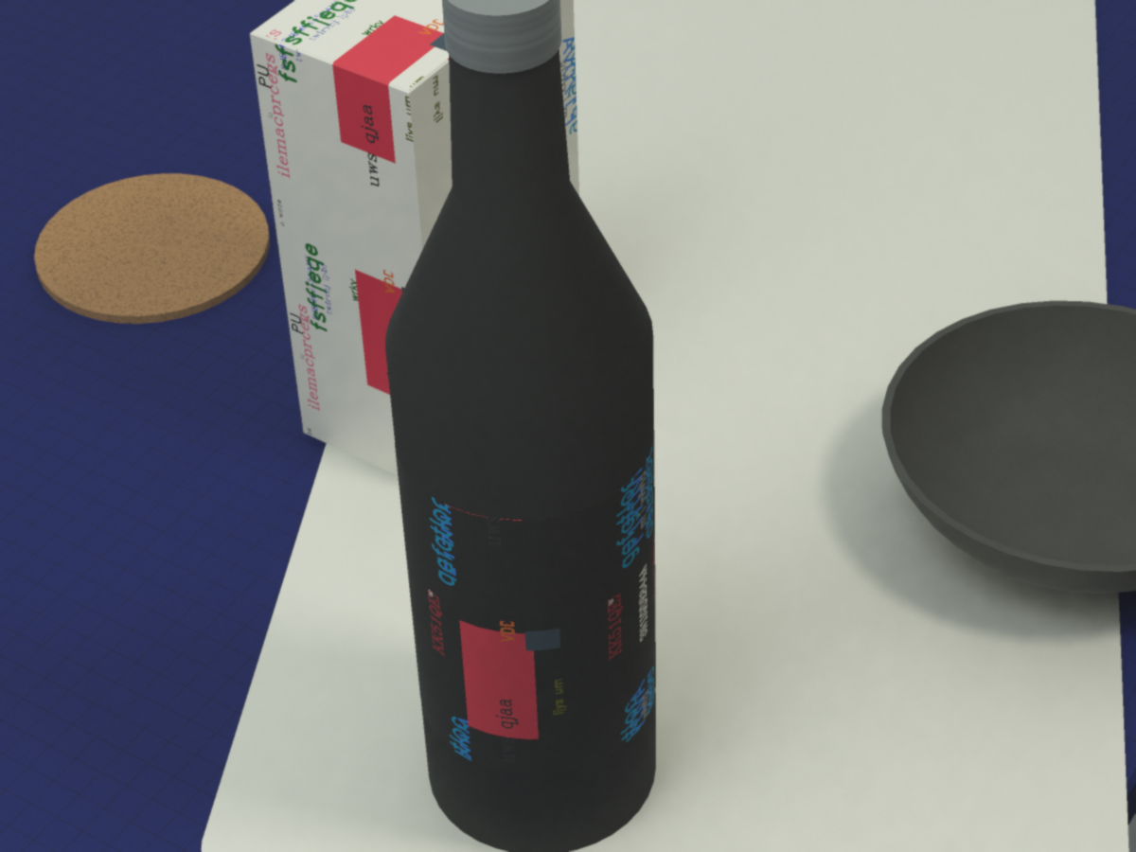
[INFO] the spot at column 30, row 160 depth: 42.8 inches.
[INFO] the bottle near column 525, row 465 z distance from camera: 26.6 inches.
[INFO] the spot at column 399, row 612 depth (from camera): 34.3 inches.
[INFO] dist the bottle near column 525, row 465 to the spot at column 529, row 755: 4.8 inches.
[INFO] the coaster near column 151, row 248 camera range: 40.6 inches.
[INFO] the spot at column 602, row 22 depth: 45.5 inches.
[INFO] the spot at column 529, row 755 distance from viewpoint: 29.8 inches.
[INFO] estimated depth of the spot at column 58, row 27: 46.0 inches.
